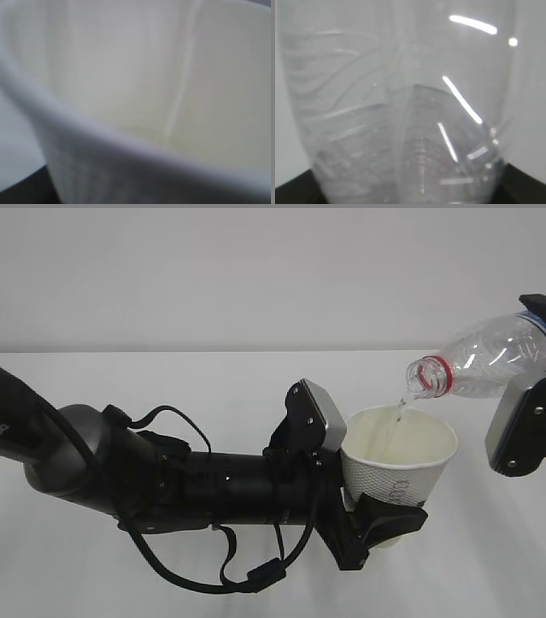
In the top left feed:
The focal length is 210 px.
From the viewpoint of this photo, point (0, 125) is 247 mm away.
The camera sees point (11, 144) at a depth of 229 mm.
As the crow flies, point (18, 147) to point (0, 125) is 43 mm.
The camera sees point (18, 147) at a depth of 227 mm.
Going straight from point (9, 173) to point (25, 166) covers 15 mm.
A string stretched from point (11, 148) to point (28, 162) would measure 28 mm.
